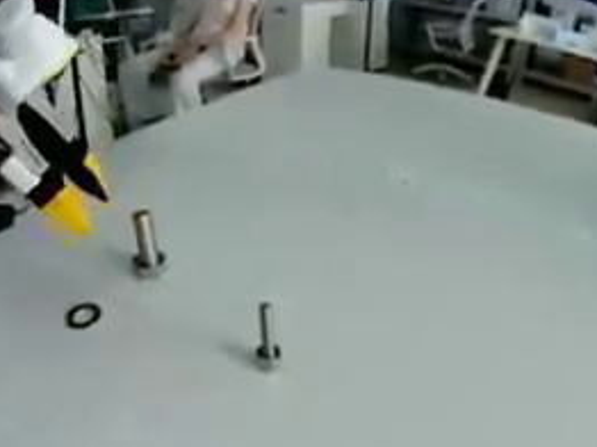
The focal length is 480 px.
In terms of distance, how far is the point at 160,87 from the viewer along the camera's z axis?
2.488 meters

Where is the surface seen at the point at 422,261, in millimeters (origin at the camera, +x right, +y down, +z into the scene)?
(130, 39, 492)

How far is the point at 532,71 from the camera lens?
4.290 meters

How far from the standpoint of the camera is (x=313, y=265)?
19.11 inches

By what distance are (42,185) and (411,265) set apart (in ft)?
1.176

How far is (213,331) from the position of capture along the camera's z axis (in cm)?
40.1

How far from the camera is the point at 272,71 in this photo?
3.703m

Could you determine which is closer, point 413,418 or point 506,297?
point 413,418

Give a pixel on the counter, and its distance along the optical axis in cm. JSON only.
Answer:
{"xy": [511, 304], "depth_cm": 42.7}

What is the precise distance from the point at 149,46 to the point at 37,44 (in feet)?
9.092

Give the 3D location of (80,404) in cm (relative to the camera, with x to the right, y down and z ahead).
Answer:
(-16.9, 13.6, 32.4)

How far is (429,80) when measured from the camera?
13.885 ft

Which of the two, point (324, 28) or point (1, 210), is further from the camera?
point (324, 28)

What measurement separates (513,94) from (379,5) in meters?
1.444

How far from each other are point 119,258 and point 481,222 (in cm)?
42.7

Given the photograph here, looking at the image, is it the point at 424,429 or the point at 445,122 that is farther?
the point at 445,122

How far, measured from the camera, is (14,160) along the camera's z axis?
0.329 m

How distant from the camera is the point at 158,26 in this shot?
2.849 meters
